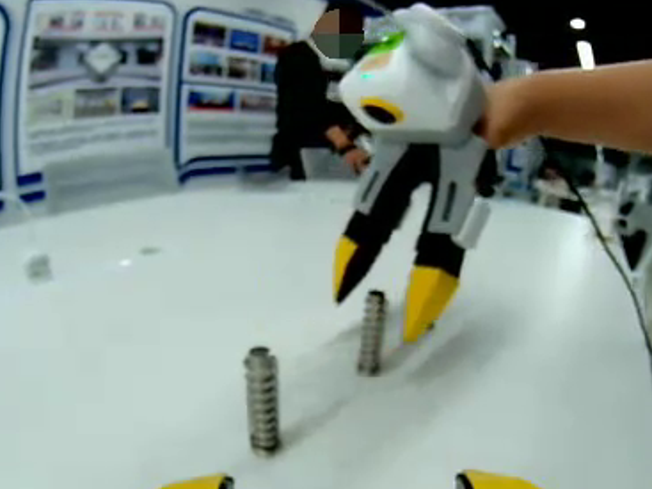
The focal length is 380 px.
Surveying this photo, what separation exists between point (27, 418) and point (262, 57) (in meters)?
2.779

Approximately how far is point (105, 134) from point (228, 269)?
192.5cm

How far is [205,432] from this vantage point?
0.178 meters

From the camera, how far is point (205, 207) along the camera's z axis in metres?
0.858

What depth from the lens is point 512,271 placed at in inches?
20.01

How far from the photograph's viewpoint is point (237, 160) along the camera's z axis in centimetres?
255.9

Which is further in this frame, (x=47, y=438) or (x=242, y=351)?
(x=242, y=351)

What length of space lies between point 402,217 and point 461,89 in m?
0.109

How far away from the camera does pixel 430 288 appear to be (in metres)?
0.214

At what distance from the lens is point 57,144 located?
5.336ft

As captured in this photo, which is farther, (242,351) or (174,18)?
(174,18)

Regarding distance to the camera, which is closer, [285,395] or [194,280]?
[285,395]

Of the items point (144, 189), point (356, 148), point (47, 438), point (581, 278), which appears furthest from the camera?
point (356, 148)

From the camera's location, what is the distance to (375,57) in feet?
0.684

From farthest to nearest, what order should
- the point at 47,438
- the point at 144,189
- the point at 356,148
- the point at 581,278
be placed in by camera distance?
the point at 356,148 → the point at 144,189 → the point at 581,278 → the point at 47,438

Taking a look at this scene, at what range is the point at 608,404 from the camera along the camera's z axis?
20.2 centimetres

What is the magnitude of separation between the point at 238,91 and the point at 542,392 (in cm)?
261.9

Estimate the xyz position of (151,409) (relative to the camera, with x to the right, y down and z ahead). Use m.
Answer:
(-0.105, 0.095, 0.192)

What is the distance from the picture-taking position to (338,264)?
273 millimetres

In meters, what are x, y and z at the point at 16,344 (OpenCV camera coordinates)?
(-0.269, 0.072, 0.236)

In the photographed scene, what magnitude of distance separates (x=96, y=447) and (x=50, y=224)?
0.768m

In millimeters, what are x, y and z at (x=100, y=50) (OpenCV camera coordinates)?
(-1264, -1151, 1657)

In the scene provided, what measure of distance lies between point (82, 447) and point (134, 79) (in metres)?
2.269
